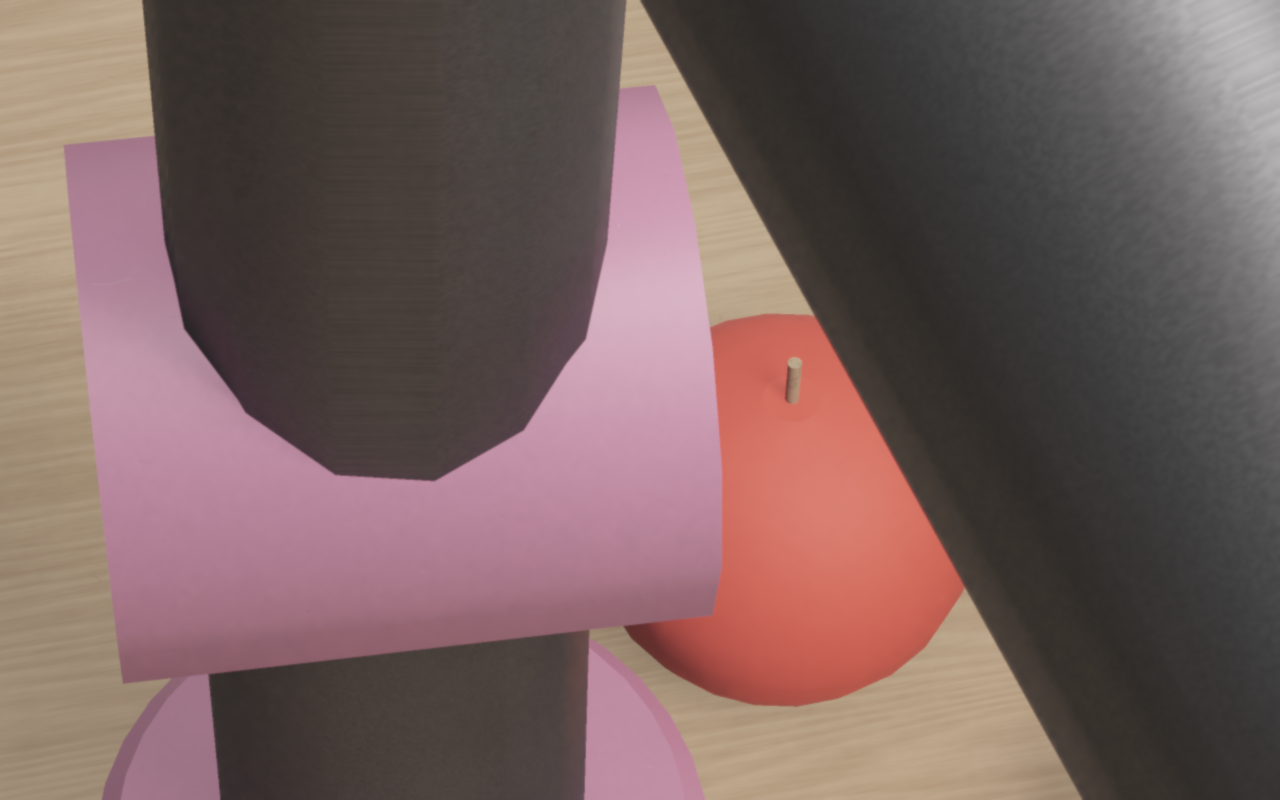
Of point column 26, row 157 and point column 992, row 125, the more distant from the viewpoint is point column 26, row 157.
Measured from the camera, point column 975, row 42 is 335 mm away.
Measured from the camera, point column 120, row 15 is 894 mm away.
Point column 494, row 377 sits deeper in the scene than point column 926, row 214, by 243 mm.
